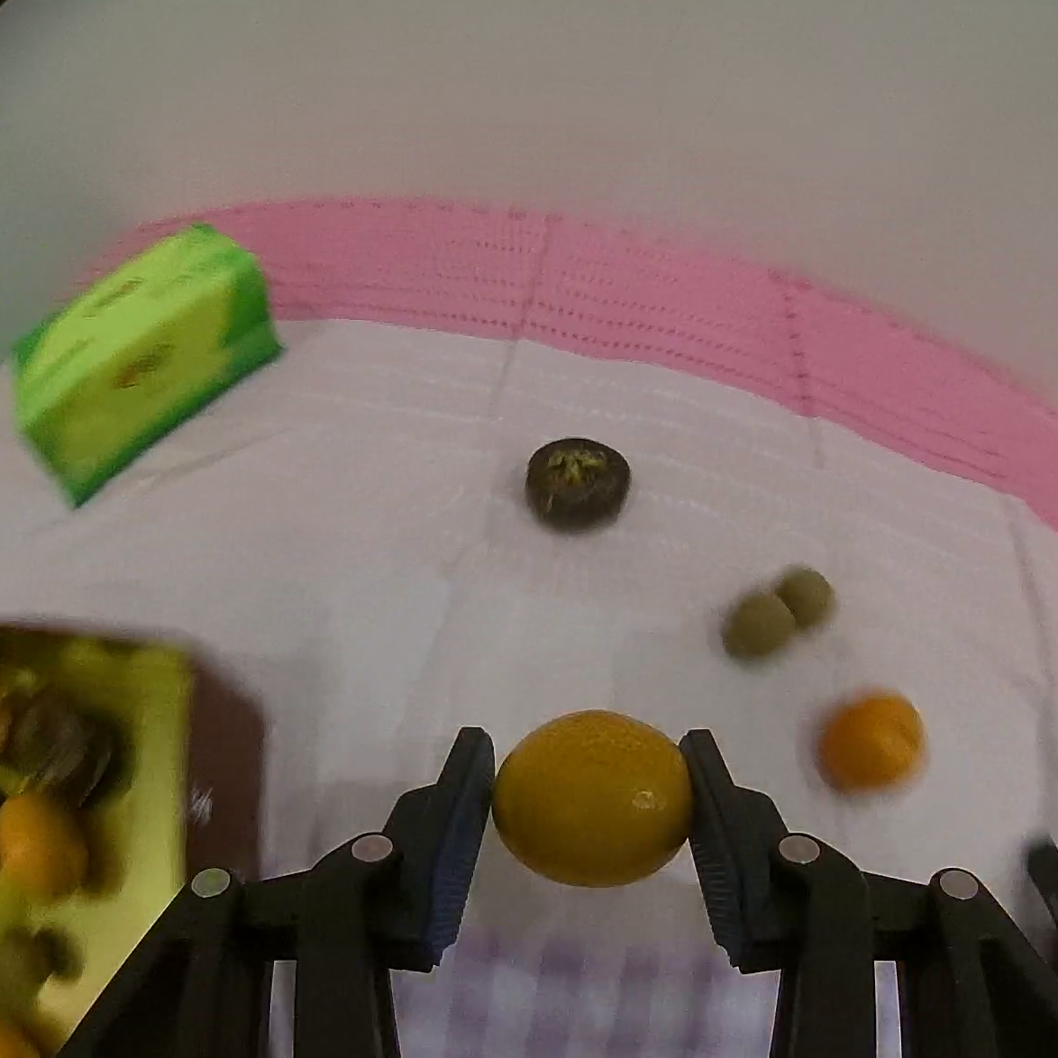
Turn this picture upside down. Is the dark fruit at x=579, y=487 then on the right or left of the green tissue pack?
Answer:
left
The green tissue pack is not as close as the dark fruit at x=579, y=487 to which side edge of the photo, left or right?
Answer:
right
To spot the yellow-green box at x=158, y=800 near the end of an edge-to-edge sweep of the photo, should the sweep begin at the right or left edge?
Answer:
right
